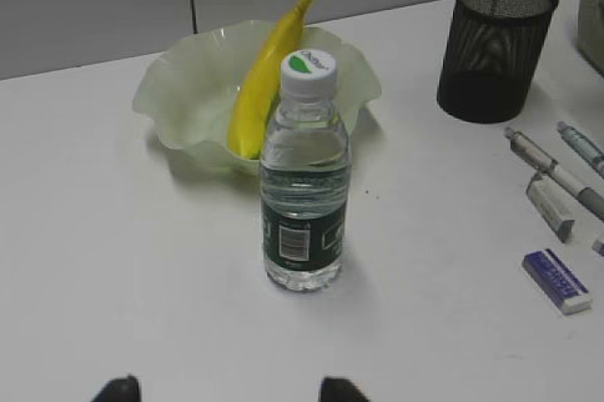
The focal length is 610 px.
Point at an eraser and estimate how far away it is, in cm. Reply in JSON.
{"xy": [558, 282], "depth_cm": 42.5}
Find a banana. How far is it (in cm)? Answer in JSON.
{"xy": [266, 70], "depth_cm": 56.9}
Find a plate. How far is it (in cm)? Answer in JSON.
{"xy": [177, 93], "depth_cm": 59.4}
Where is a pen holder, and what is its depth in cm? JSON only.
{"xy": [493, 50], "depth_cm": 52.3}
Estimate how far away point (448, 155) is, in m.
0.543
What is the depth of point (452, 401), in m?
0.383
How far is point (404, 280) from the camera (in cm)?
45.2
